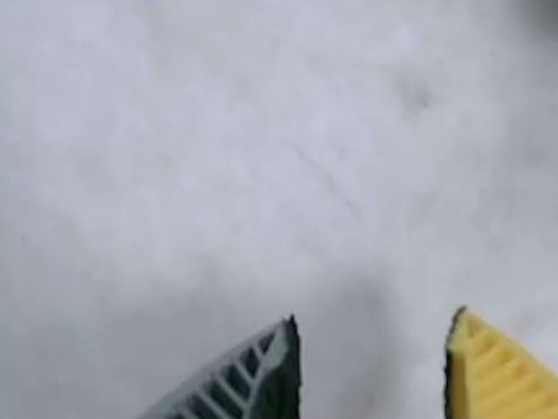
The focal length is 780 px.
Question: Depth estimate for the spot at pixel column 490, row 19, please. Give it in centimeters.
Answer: 15.5 centimeters

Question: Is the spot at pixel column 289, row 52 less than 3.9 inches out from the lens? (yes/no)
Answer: no

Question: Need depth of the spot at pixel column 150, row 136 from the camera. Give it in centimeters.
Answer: 16.1 centimeters

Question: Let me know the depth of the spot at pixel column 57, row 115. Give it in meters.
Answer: 0.163 meters

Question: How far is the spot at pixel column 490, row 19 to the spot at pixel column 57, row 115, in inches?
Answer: 3.6 inches

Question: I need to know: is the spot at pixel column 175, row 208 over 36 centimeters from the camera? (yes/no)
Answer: no

